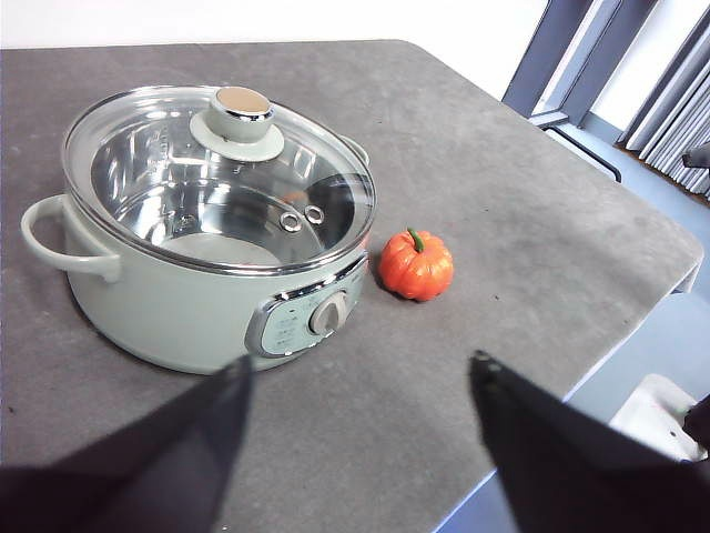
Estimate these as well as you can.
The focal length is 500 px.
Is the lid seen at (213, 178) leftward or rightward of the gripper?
Left
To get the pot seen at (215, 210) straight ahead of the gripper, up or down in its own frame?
Down
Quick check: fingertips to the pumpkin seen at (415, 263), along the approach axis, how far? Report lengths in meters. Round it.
0.38 meters
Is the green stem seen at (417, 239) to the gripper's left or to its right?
Right
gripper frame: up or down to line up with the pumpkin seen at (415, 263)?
Down
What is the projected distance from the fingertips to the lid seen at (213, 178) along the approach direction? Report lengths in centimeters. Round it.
37 centimeters
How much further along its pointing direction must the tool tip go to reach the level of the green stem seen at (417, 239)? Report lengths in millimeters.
399 millimeters
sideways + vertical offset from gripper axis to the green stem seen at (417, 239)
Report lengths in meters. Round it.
0.06 meters to the right, 0.09 meters down
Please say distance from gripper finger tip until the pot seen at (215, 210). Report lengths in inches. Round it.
16 inches
